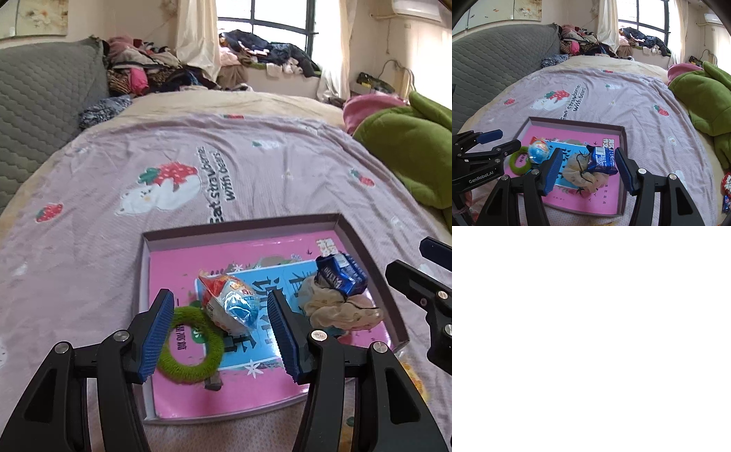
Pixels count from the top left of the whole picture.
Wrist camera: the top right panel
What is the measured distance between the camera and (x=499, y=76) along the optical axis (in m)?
0.579

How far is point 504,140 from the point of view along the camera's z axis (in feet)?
0.883

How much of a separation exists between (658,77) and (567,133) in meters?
0.896

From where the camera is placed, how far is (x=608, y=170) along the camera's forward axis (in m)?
0.198

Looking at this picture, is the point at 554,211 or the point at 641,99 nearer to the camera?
the point at 554,211

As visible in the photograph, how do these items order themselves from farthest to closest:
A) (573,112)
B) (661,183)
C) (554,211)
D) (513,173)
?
(573,112) → (513,173) → (554,211) → (661,183)

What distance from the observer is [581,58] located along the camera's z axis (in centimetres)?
126.5

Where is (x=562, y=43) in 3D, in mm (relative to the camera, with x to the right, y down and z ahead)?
(-428, -1082, 1427)

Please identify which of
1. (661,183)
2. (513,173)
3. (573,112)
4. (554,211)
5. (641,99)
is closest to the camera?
(661,183)

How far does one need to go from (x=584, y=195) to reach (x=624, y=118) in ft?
0.866

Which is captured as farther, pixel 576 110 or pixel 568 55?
pixel 568 55

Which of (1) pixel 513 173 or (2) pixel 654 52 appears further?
(2) pixel 654 52

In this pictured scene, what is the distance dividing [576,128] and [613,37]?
221.1cm

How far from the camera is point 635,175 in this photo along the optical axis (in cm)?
7.1

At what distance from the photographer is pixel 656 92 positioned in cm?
50.5

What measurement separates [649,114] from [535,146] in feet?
1.244

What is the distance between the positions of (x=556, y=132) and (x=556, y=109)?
115 mm

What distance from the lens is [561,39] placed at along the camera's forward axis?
1.429 metres

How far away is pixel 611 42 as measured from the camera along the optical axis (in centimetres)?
182.4

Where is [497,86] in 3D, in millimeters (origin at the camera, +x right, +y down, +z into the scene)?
(-682, -215, 571)

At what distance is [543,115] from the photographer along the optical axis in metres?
0.370

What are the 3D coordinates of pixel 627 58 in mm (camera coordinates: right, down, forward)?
(703, -1074, 1881)

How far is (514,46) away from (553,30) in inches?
31.90
